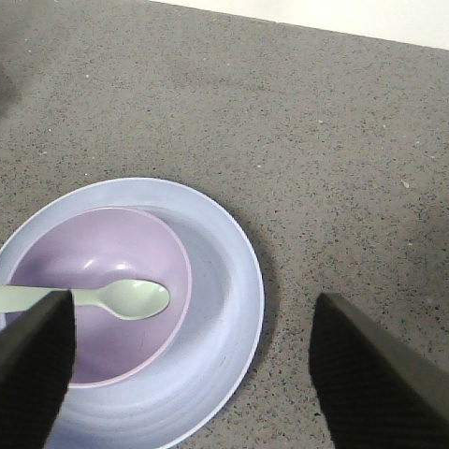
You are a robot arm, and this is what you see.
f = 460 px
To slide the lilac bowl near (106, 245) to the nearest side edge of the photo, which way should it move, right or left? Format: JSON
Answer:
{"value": "left"}
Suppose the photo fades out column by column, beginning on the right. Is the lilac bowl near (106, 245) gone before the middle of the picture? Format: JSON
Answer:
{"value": "no"}
